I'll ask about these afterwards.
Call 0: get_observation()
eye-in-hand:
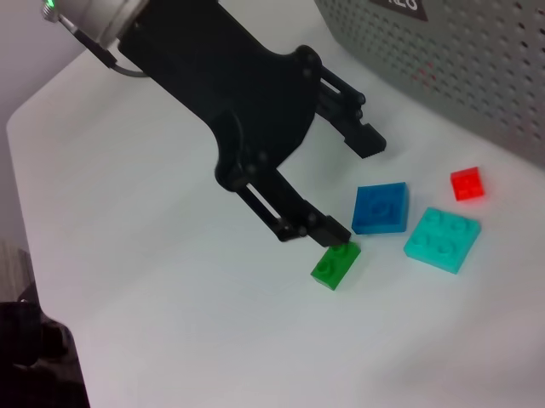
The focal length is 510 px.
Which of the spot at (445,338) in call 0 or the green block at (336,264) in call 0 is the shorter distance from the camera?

spot at (445,338) in call 0

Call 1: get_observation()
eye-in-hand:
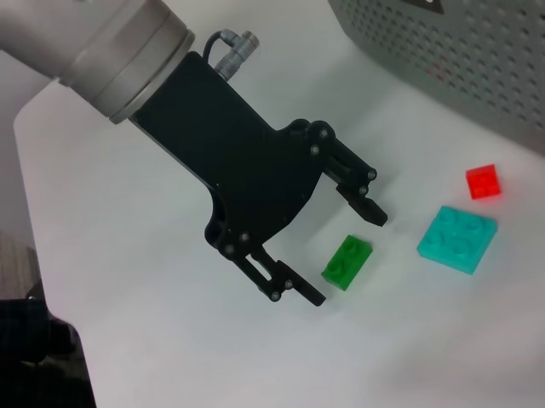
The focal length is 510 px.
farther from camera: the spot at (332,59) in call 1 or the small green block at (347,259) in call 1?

spot at (332,59) in call 1

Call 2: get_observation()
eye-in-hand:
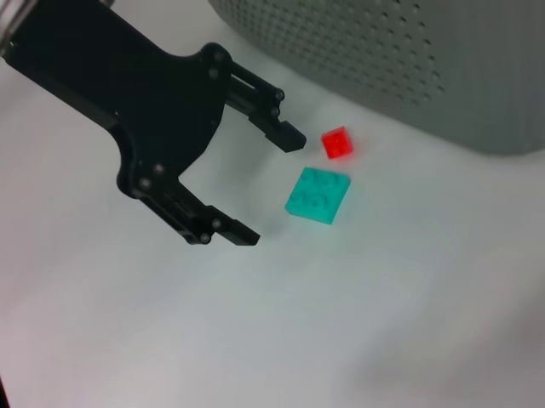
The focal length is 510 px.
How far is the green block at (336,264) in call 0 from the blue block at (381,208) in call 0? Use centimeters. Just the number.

4.5

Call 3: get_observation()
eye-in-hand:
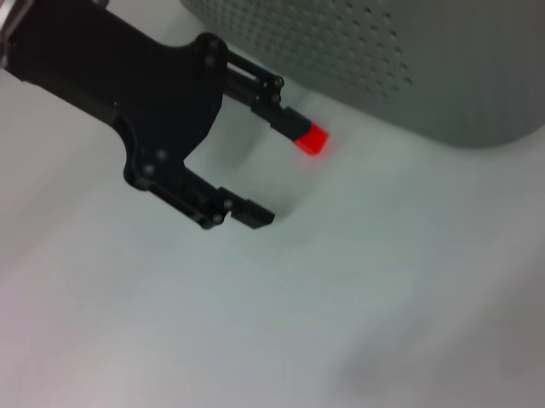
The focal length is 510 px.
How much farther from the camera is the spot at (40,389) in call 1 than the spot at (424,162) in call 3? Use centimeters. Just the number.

81.2

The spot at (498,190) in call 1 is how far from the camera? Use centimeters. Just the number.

29.1

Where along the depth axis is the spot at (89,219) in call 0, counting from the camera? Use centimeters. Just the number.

48.8

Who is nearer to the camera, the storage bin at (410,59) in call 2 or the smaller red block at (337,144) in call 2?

storage bin

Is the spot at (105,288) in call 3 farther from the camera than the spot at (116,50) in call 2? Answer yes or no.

yes

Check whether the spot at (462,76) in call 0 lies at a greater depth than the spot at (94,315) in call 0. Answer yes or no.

no

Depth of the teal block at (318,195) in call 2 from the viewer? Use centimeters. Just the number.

31.5

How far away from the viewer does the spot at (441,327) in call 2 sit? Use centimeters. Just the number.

25.6

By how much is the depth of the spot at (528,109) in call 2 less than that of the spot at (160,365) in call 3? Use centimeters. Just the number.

6.3

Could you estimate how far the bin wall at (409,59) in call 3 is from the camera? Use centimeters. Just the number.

22.6

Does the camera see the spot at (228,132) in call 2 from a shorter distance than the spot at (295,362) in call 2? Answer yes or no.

no

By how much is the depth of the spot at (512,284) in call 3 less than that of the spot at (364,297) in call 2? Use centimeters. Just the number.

4.2

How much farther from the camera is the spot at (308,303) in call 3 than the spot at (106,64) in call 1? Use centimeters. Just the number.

6.9

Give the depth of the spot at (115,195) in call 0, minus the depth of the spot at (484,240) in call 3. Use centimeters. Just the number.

23.5

